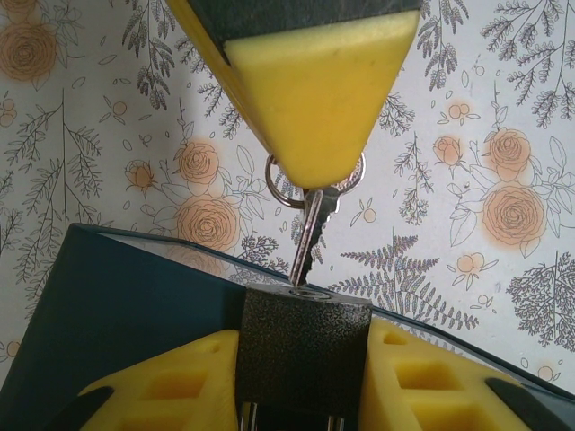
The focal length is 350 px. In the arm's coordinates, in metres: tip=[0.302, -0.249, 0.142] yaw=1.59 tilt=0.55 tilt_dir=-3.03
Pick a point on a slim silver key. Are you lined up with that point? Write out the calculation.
Slim silver key: pixel (322, 201)
Where the gripper would land: (297, 344)
Offset right in the picture ≈ 0.007 m
Offset up in the picture ≈ 0.038 m
Picture right, in the arm's axes = (cos(yaw), sin(yaw)) = (cos(1.59), sin(1.59)) = (-0.019, 1.000)
Picture up, in the arm's axes = (-sin(yaw), cos(yaw)) = (-1.000, -0.019)
Move = offset right × picture right + offset up × picture up = 0.007 × (-0.019, 1.000) + 0.038 × (-1.000, -0.019) = (-0.038, 0.006) m
New position = tip + move = (0.302, -0.249) + (-0.038, 0.006) = (0.264, -0.243) m
Distance to move = √((-0.038)² + 0.006²) = 0.038 m
Lined up (within 0.02 m)? 0.038 ≥ 0.02, so no
